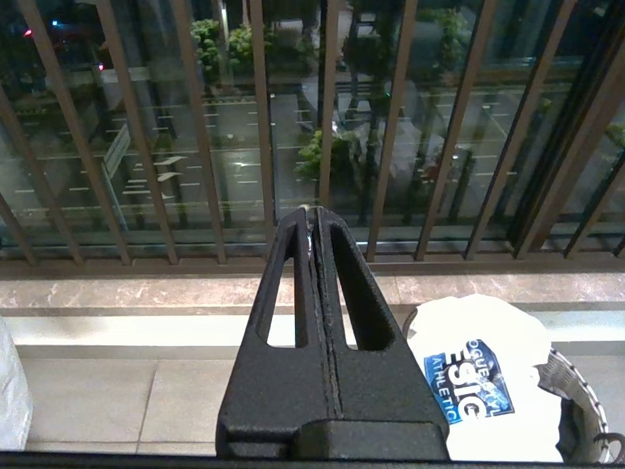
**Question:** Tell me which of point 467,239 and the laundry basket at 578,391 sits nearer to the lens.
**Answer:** the laundry basket at 578,391

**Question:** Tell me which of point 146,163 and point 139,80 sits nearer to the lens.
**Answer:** point 139,80

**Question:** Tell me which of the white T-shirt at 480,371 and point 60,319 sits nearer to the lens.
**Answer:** the white T-shirt at 480,371

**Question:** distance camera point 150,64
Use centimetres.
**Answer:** ~74.2 cm

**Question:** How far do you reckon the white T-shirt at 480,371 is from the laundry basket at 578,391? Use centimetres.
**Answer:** ~23.0 cm

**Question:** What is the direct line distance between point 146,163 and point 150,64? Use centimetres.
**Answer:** ~22.4 cm

